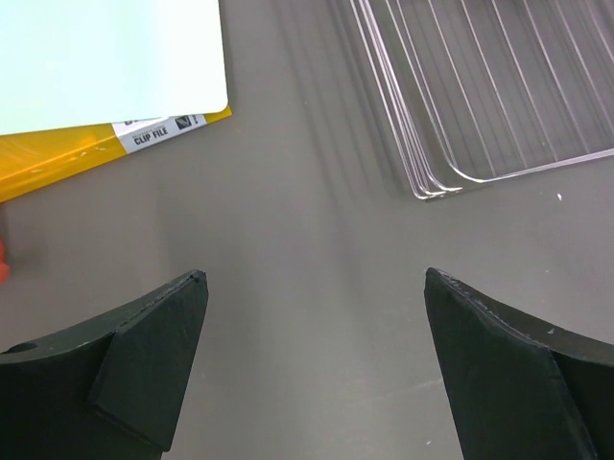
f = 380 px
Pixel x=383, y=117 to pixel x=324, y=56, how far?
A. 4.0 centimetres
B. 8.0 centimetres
B
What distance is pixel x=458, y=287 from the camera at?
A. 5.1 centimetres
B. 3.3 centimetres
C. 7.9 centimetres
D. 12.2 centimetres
D
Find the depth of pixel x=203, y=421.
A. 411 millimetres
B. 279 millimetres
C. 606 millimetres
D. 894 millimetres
B
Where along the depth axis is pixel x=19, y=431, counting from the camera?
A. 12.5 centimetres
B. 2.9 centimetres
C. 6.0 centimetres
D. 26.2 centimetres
C
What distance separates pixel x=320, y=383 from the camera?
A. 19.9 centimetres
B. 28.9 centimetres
B
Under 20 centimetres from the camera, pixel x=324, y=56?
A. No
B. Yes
A
